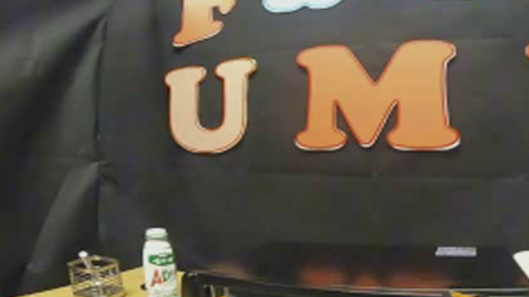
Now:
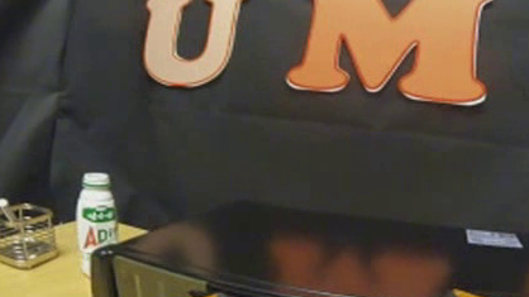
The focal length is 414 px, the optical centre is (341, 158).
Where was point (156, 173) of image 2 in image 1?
[194, 227]
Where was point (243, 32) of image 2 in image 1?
[253, 103]
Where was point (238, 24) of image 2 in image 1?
[248, 97]
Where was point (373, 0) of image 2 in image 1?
[357, 68]
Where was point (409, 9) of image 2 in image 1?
[386, 73]
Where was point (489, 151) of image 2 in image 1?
[468, 183]
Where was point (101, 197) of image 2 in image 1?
[162, 246]
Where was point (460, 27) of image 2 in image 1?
[430, 84]
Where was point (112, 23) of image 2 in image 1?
[135, 96]
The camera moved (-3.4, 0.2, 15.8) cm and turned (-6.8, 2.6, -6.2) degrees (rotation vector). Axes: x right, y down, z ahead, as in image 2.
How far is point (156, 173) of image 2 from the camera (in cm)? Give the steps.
In image 1: (194, 227)
Lens distortion: too large to triangulate
Depth: about 88.8 cm
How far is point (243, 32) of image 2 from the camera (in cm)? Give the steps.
In image 1: (253, 103)
Lens distortion: too large to triangulate
Depth: about 80.7 cm
